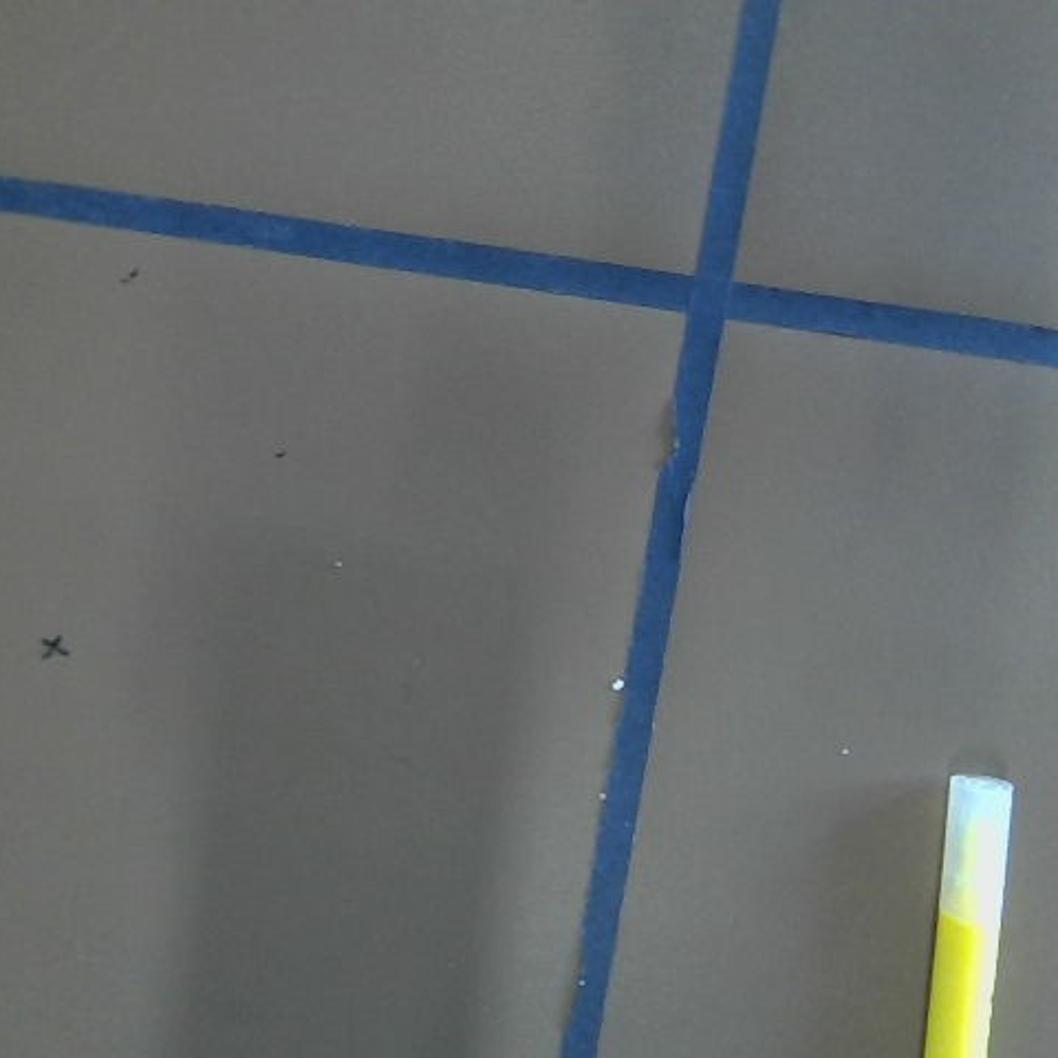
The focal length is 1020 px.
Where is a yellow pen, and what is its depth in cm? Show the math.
Location: (981, 803)
Endpoints: (937, 915), (998, 920)
Size in the image = sqrt((998 - 937)^2 + (920 - 915)^2) = 61 px
Actual size: about 1.6 cm
Distance from the camera = focal length * actual size / size in the image = 1020 * 1.6 / 61 = 26.8 cm
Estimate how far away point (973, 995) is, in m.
0.271
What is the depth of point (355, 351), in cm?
26.3
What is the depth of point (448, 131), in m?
0.259
